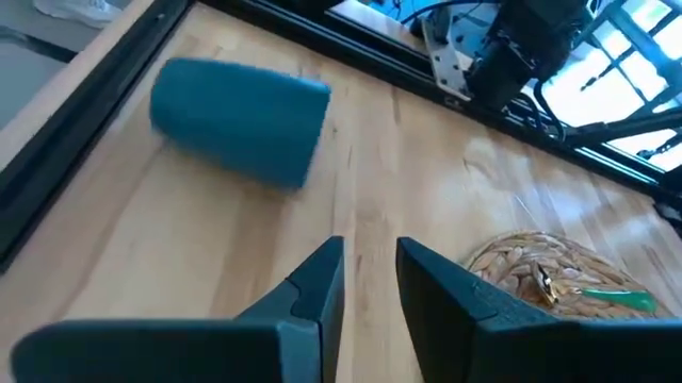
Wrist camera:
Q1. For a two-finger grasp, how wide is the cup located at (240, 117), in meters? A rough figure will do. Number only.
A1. 0.06

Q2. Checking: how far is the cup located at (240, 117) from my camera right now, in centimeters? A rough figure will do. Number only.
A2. 20

